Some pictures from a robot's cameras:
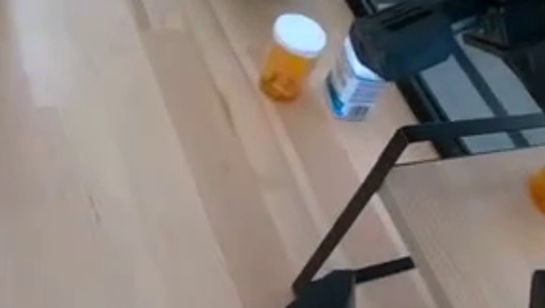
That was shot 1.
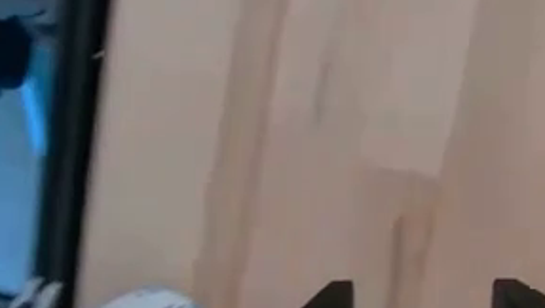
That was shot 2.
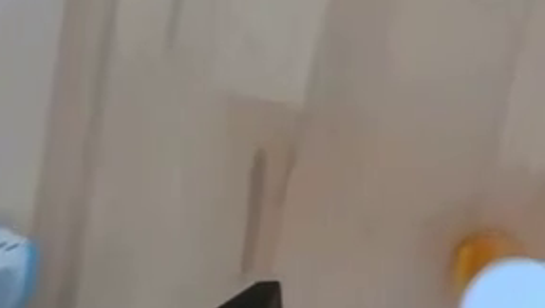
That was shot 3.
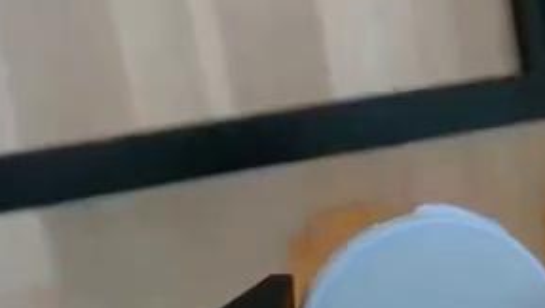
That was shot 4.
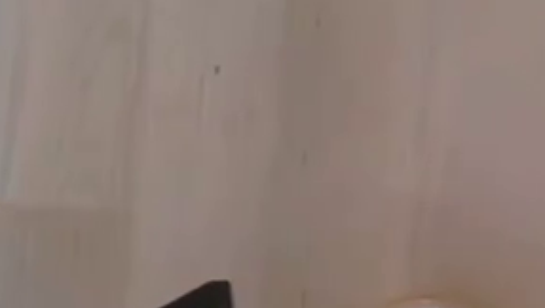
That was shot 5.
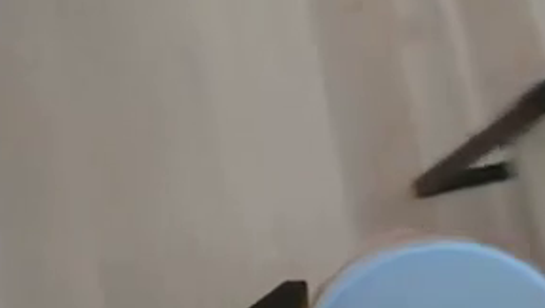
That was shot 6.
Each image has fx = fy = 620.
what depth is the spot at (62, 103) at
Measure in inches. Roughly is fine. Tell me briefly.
I'd estimate 15in.
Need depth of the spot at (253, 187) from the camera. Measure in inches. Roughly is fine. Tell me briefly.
About 14in from the camera.
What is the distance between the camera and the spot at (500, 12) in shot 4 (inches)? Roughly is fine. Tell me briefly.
Roughly 12in from the viewpoint.
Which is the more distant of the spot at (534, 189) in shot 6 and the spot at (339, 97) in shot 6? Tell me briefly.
The spot at (339, 97) in shot 6 is further.
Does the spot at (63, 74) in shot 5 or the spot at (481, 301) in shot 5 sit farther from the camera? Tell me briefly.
That's the spot at (63, 74) in shot 5.
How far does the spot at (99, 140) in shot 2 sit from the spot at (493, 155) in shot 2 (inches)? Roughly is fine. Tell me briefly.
That's roughly 8in.
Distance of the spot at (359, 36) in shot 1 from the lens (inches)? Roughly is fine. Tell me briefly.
Maybe 11in.
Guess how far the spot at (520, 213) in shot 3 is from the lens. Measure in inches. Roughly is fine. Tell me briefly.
11in.
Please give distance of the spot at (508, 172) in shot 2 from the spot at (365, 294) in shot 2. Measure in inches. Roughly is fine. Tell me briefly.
Somewhere around 4in.
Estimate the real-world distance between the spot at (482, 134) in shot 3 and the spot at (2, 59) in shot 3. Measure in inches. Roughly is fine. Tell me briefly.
Around 9in.
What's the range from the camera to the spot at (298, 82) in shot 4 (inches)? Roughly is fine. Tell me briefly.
Close to 12in.
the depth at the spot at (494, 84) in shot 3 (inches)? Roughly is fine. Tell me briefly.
Somewhere near 11in.
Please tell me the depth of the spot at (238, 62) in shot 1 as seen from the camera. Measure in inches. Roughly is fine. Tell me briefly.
23in, roughly.
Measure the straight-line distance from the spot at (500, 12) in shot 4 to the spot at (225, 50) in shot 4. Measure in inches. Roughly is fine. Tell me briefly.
Straight line: 6in.
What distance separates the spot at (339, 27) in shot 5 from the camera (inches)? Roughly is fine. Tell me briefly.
Around 8in.
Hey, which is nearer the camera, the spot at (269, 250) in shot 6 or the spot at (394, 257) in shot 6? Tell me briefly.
That's the spot at (394, 257) in shot 6.
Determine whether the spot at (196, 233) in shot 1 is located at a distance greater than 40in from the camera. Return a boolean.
False
